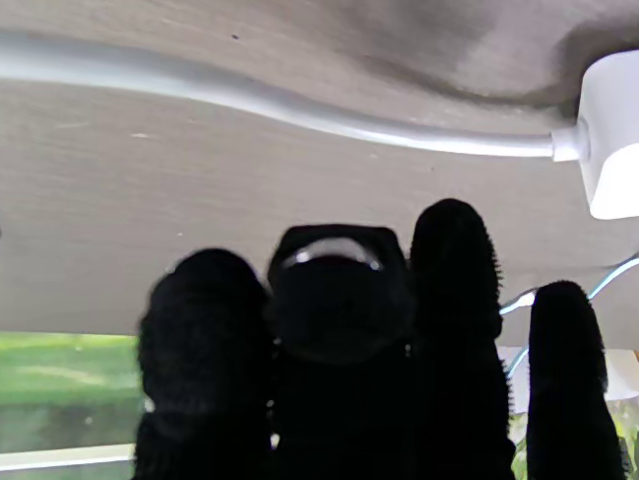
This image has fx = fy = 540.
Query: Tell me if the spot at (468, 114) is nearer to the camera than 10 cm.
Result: No
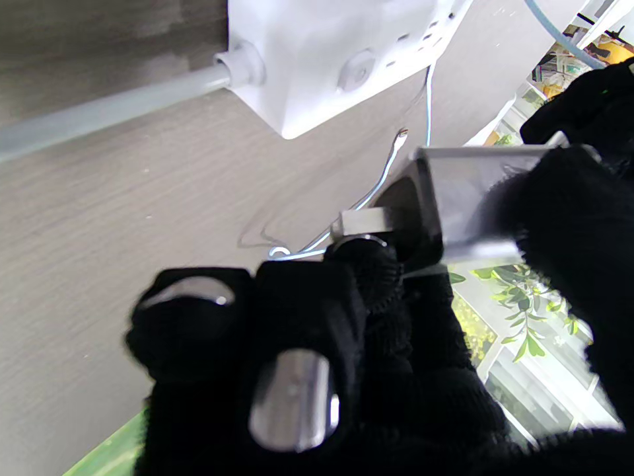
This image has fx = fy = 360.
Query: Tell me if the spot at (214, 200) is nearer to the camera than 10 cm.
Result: No
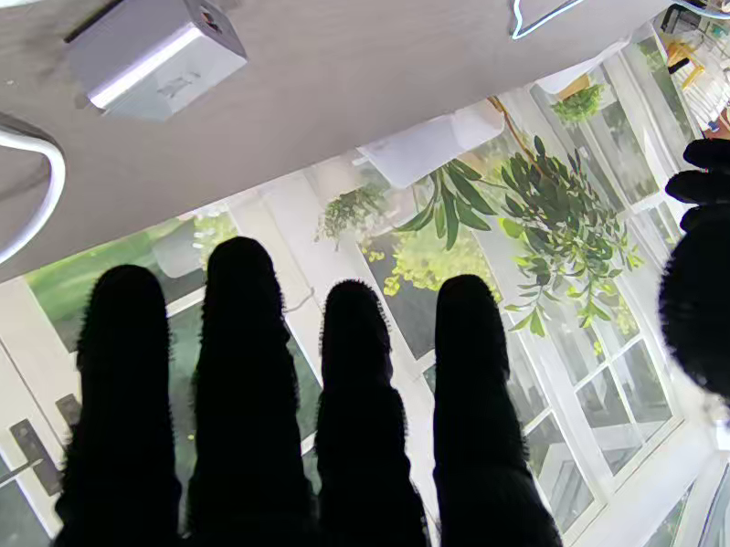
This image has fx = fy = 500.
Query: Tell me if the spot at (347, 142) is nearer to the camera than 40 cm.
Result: No
